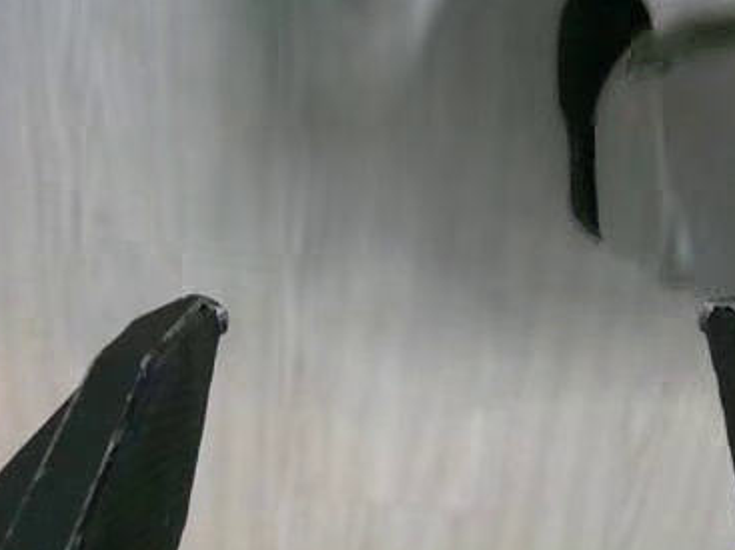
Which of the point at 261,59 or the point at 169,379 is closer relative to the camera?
the point at 169,379

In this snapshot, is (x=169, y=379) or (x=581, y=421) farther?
(x=581, y=421)

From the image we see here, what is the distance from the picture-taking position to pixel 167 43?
579 millimetres

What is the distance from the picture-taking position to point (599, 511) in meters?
0.707

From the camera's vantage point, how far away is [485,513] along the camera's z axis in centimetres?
71.5

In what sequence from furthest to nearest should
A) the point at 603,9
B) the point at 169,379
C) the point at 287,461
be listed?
the point at 287,461 → the point at 603,9 → the point at 169,379

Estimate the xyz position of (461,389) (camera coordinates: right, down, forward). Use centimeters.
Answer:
(7.6, 9.2, 67.0)

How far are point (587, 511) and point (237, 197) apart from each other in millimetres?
399

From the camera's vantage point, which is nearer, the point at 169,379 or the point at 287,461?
the point at 169,379

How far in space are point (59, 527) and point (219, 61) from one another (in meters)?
0.545

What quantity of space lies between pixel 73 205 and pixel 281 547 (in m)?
0.346

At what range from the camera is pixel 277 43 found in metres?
0.574

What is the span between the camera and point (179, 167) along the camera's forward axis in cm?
61.3

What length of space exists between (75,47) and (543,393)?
44.4cm

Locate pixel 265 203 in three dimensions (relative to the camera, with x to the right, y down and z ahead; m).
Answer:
(-0.077, -0.055, 0.619)

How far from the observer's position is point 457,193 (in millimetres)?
605

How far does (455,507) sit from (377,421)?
4.23 inches

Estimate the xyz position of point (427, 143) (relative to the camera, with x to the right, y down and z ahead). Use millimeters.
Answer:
(43, -97, 592)

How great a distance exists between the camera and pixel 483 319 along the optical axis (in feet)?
2.113

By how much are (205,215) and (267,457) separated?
0.717 ft

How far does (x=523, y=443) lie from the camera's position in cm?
68.5

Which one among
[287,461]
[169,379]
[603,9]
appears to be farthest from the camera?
[287,461]

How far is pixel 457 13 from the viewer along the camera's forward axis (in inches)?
21.92
